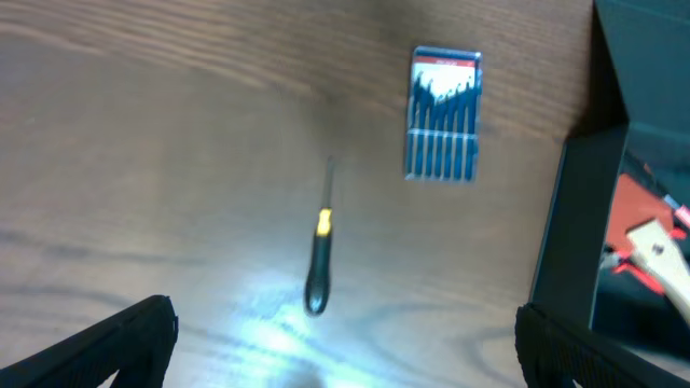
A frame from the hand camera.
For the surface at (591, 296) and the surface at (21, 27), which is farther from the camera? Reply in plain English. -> Between the surface at (591, 296) and the surface at (21, 27), the object deeper in the scene is the surface at (21, 27).
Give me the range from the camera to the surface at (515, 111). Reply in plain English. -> The surface at (515, 111) lies at roughly 365 mm from the camera.
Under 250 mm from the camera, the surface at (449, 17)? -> No.
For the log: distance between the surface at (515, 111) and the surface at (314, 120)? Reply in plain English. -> Straight-line distance, the surface at (515, 111) to the surface at (314, 120): 211 mm.
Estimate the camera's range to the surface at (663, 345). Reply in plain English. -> From the lens, the surface at (663, 345) is about 345 mm away.
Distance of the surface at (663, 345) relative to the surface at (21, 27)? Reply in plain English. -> The segment joining the surface at (21, 27) and the surface at (663, 345) has a length of 707 mm.
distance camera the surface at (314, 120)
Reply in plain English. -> The distance between the lens and the surface at (314, 120) is 353 mm.
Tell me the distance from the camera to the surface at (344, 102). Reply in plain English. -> The distance between the lens and the surface at (344, 102) is 355 mm.
